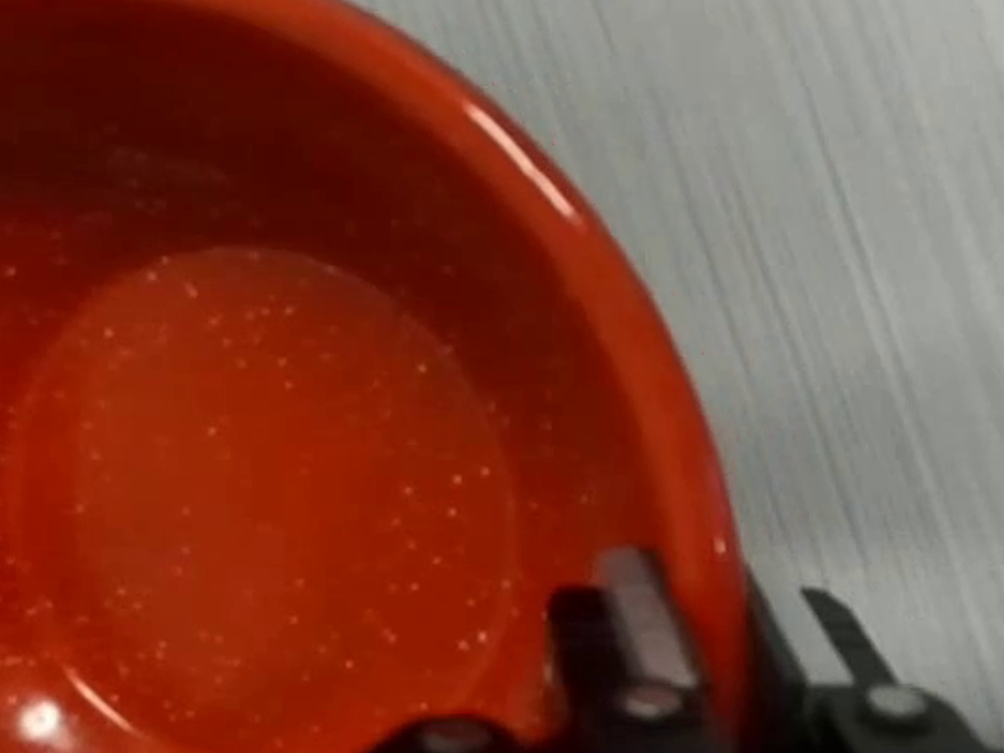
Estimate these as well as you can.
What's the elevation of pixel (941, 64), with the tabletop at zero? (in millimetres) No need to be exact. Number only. 0
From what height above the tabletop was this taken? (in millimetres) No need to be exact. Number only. 202
